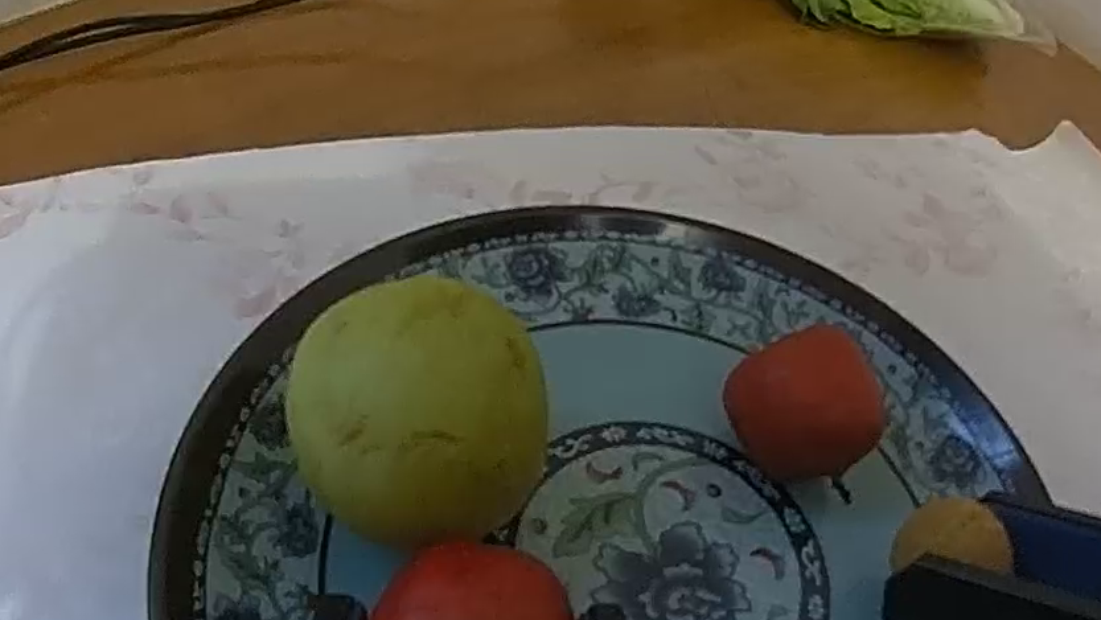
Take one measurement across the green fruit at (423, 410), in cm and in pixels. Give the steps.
Physical size ~ 4.0 cm
Edges: (290, 432), (545, 391)
Size in pixels = sqrt((545 - 290)**2 + (432 - 391)**2) = 258 px
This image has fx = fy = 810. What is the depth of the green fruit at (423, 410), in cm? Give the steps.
Distance = focal length * physical size / size in pixels = 810 * 4.0 / 258 = 12.6 cm
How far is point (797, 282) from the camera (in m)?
0.185
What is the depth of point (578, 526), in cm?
15.1
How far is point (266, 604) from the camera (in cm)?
13.0
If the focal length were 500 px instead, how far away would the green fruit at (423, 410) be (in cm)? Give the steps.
Distance = focal length * physical size / size in pixels = 500 * 4.0 / 258 = 7.8 cm
